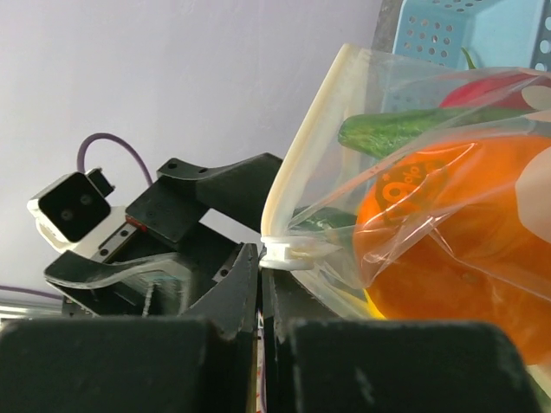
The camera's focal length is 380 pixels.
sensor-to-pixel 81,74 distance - 28.8 inches
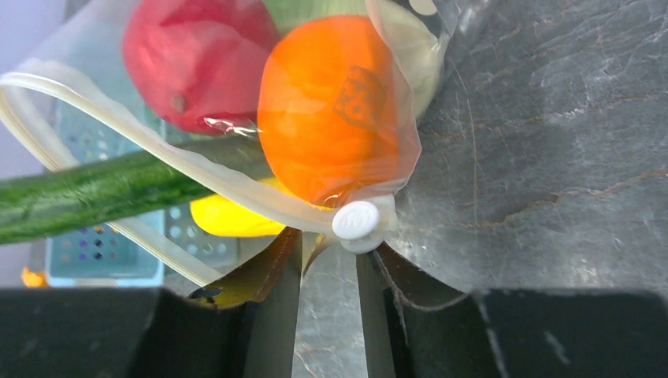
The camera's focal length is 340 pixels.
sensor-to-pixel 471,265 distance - 8.4 inches
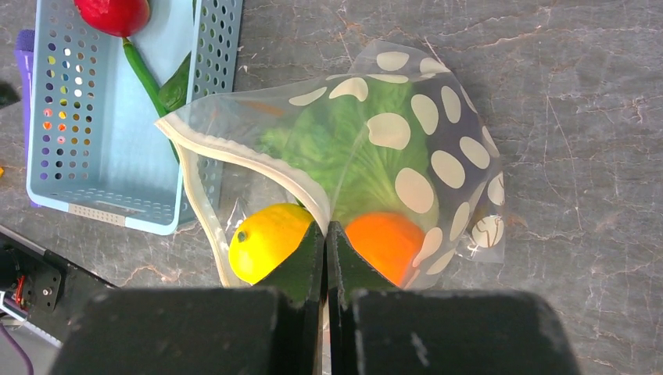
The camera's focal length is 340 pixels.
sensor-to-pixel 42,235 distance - 19.5 inches
